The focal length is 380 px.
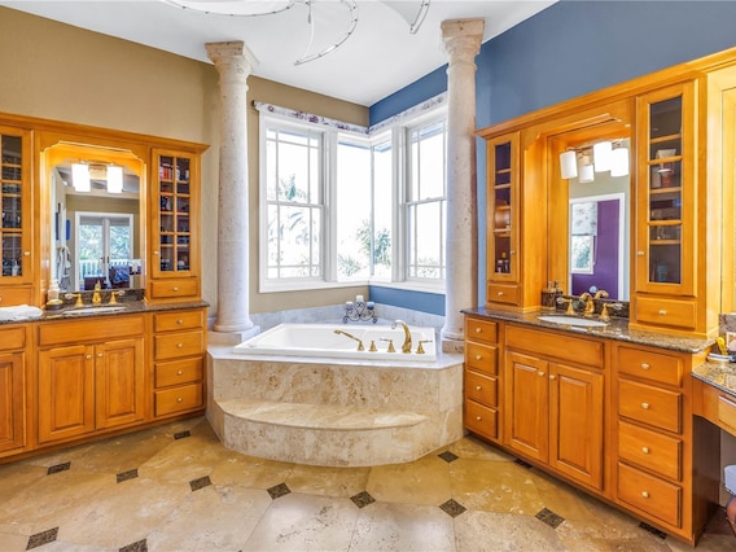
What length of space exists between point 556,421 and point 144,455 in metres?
2.62

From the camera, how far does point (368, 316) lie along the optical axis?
436 centimetres

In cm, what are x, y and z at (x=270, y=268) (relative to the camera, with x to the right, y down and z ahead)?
(-105, -8, 418)

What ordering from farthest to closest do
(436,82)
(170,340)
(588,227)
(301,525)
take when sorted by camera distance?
1. (436,82)
2. (170,340)
3. (588,227)
4. (301,525)

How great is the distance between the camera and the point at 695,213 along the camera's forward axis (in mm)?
1850

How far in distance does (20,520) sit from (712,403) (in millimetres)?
3266

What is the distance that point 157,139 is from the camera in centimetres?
307

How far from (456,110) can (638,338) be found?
208cm

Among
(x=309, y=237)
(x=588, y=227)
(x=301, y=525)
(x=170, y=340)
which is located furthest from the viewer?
(x=309, y=237)

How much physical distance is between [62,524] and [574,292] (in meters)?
3.21

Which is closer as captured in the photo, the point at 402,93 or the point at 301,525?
the point at 301,525

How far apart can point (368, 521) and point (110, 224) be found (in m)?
2.96

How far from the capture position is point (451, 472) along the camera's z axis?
2326 millimetres

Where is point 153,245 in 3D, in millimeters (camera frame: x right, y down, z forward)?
(-1716, -245, 3128)

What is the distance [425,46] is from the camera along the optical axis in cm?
333

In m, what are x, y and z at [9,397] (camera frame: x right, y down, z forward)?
(-2.20, 0.75, 2.43)

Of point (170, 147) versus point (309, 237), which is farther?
point (309, 237)

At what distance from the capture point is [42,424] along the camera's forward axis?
8.26ft

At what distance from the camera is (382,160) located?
455 cm

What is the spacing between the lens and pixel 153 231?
10.2 ft

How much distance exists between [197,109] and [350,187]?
1.75m

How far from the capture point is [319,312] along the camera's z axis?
14.2ft
